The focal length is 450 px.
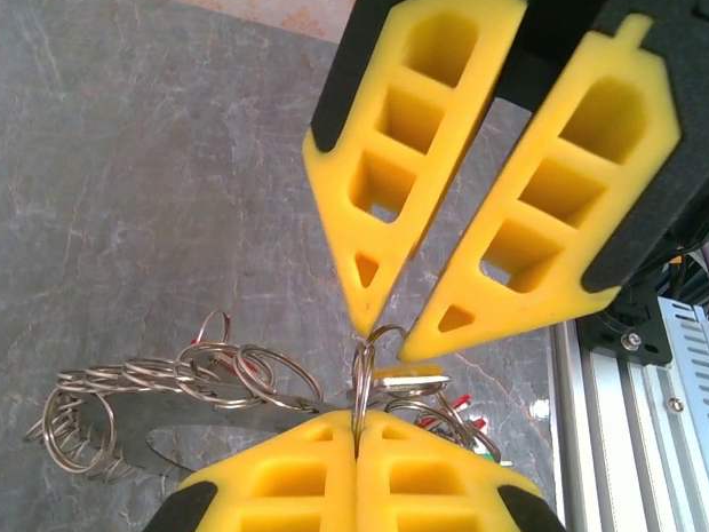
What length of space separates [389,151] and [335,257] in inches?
0.84

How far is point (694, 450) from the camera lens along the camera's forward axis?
0.31m

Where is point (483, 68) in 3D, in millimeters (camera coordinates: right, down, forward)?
(20, -31, 71)

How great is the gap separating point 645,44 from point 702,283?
1.419 ft

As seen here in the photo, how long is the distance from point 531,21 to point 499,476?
93 mm

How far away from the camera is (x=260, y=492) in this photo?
0.227 ft

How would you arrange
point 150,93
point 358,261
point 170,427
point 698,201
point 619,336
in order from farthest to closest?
point 150,93, point 619,336, point 698,201, point 170,427, point 358,261

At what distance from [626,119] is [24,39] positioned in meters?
0.57

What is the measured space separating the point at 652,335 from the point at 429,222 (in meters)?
0.34

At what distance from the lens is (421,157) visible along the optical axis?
7.6cm

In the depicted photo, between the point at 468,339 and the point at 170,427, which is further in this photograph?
the point at 170,427

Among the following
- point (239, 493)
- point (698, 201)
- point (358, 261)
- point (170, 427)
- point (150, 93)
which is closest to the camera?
point (239, 493)

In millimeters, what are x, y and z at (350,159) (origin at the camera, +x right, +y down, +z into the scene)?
(-1, -19, 79)

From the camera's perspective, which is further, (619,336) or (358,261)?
(619,336)

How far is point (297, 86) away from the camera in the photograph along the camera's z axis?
0.48 meters

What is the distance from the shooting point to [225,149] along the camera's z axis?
1.326 ft

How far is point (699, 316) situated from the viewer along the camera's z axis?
38.1 cm

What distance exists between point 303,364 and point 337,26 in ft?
1.58

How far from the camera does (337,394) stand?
0.29 metres

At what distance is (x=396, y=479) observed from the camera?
0.237 feet

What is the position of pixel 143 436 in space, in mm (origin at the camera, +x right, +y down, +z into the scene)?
(-119, 96, 251)

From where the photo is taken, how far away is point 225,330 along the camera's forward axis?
11.58 inches

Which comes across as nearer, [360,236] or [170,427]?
[360,236]
